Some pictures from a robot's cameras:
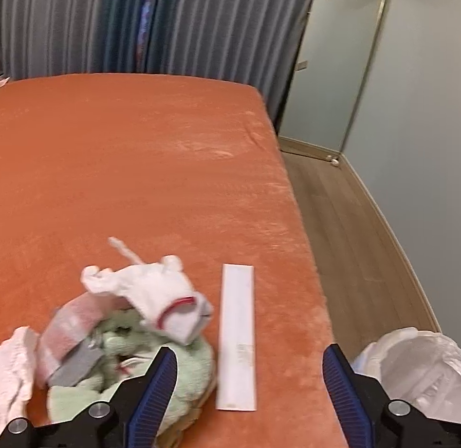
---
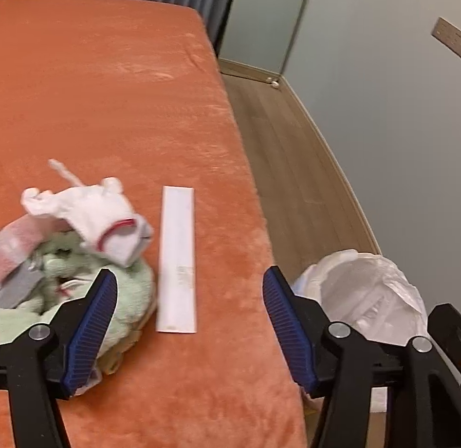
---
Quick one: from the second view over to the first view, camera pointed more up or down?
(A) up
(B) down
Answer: (A) up
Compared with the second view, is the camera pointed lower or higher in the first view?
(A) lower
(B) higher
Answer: (B) higher
